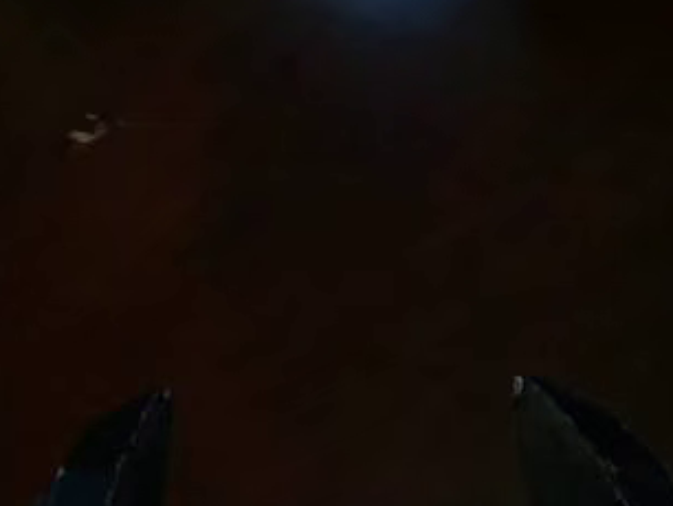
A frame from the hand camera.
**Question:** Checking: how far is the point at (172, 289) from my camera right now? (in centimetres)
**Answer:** 25.9 cm

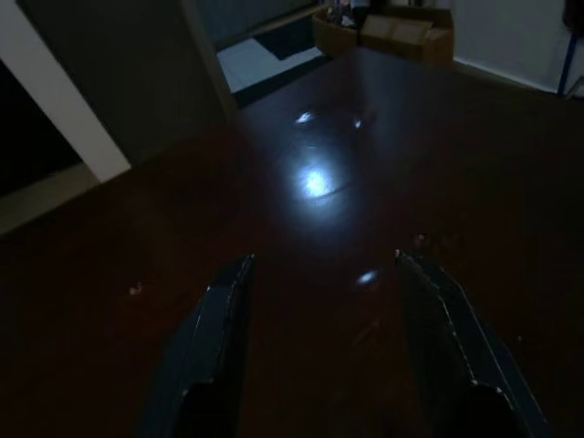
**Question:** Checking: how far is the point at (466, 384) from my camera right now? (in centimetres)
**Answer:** 6.8 cm

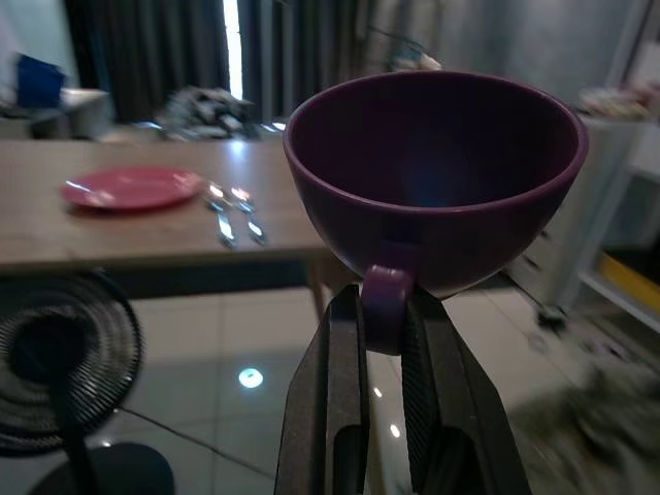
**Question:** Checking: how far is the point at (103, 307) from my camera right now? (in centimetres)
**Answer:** 73.0 cm

